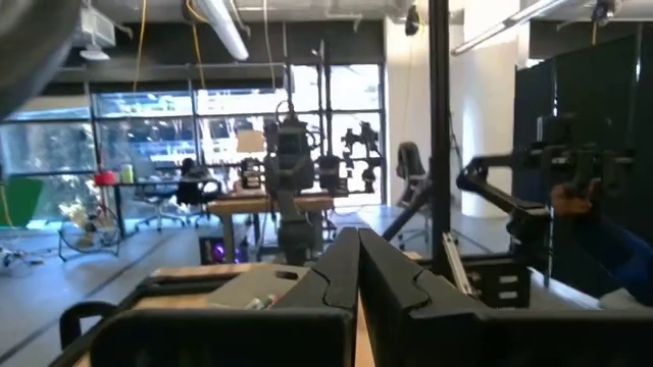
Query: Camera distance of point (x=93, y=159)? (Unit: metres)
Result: ~4.482 m
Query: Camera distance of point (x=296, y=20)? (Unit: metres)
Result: ~4.638 m
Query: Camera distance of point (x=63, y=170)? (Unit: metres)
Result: ~4.416 m
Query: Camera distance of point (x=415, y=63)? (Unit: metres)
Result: ~4.262 m
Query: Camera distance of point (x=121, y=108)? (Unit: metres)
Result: ~4.573 m
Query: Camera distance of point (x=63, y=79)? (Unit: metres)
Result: ~4.459 m
